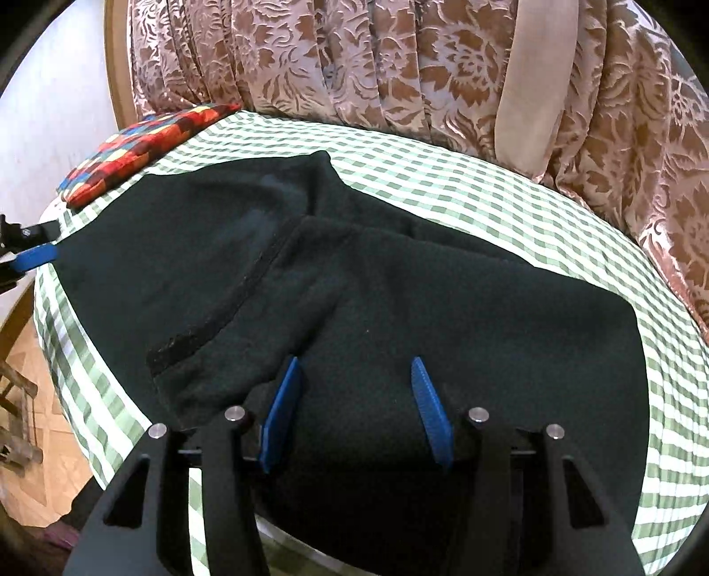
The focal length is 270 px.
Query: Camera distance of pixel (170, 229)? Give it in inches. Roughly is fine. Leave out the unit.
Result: 8
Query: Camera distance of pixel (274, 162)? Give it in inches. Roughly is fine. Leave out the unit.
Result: 9
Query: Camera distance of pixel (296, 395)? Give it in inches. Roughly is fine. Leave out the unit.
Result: 4
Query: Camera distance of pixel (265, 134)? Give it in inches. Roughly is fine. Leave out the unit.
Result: 16
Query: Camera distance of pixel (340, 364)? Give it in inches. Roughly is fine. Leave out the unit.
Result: 5
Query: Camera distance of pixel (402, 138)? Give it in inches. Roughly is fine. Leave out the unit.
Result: 16
